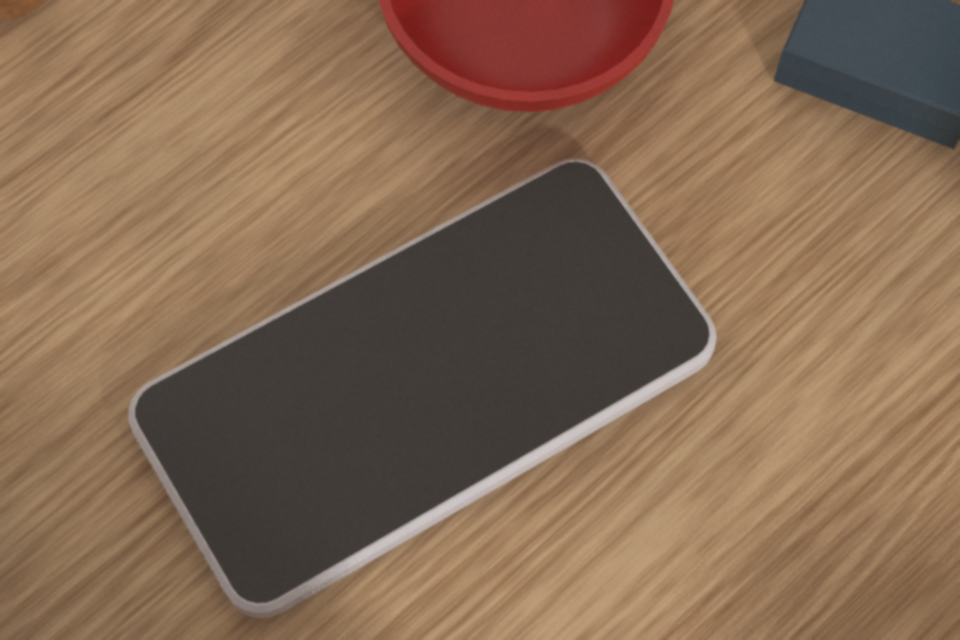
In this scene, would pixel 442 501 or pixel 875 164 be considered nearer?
pixel 442 501

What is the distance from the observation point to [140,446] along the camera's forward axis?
1.632ft

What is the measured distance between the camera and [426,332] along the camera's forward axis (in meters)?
0.506

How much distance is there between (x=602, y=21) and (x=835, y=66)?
6.9cm

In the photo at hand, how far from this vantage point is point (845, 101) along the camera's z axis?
54.2 centimetres

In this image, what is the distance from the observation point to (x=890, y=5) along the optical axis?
0.539 meters

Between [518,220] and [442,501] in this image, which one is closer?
[442,501]

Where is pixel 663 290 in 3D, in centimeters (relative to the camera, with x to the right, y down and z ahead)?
(5.0, -0.8, 51.3)

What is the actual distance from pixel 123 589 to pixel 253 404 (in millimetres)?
58

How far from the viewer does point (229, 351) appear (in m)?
0.503

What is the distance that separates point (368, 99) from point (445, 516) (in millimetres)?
129

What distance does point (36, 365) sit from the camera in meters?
0.510

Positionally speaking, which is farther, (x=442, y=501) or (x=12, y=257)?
(x=12, y=257)

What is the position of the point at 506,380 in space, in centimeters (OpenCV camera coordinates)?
(0.7, 1.6, 50.1)

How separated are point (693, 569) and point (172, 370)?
14.7 cm

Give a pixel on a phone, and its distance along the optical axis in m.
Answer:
[418,384], 0.500 m

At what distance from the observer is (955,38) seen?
1.755 ft

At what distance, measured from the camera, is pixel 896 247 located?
1.734 ft
